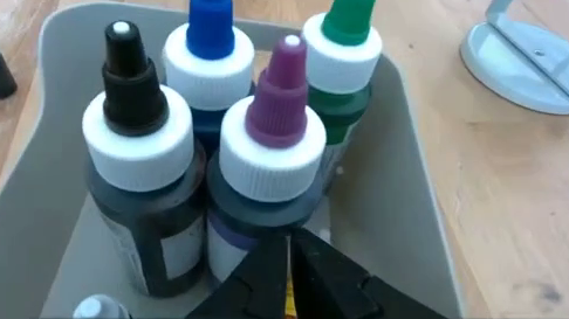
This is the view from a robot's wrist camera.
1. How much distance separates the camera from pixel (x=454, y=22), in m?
0.351 m
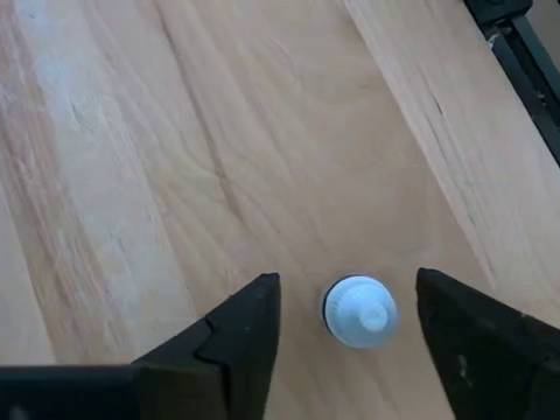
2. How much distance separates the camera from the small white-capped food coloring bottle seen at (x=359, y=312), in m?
0.082 m
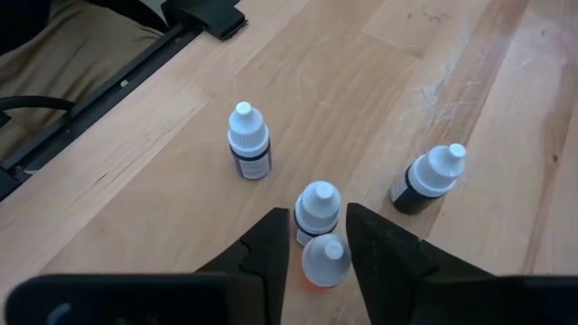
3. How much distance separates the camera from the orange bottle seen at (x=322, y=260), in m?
0.099 m
